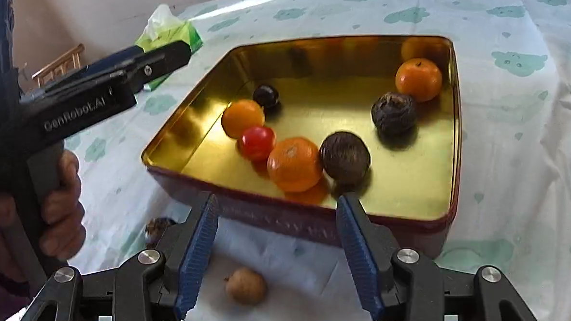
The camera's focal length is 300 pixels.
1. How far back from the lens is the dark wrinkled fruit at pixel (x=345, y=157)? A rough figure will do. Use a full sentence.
The camera's distance to the dark wrinkled fruit at pixel (x=345, y=157) comes out to 20 centimetres.
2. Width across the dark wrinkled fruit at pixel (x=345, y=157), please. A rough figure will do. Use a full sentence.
From the image, the width of the dark wrinkled fruit at pixel (x=345, y=157) is estimated at 4 centimetres.
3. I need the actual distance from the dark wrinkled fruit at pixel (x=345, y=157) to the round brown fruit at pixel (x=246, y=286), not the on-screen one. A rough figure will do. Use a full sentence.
A string stretched from the dark wrinkled fruit at pixel (x=345, y=157) to the round brown fruit at pixel (x=246, y=286) would measure 11 centimetres.
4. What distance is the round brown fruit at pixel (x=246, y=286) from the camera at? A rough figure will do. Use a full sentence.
The estimated depth of the round brown fruit at pixel (x=246, y=286) from the camera is 16 centimetres.
